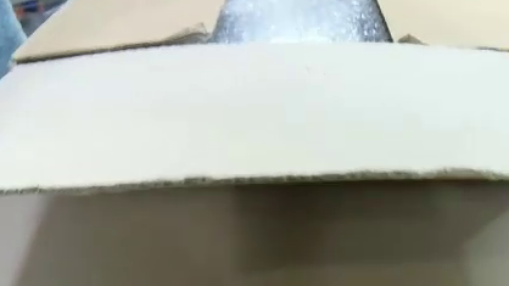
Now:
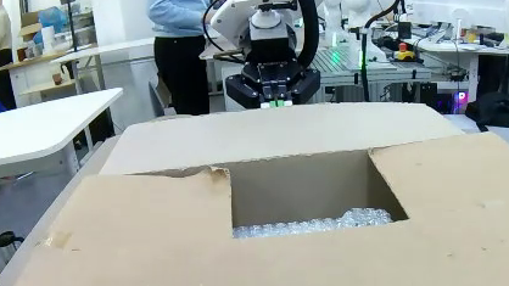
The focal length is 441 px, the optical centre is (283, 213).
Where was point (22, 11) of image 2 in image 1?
out of view
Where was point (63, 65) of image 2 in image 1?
out of view
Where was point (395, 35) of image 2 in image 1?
out of view
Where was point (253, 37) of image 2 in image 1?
out of view
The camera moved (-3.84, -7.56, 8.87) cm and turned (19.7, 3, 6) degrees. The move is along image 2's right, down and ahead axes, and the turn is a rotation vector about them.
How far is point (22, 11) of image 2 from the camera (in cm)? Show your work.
Same point in image 1: out of view, so can't triangulate
Depth ≈ 397.9 cm
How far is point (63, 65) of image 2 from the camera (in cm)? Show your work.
Same point in image 1: out of view, so can't triangulate
Depth ≈ 351.9 cm
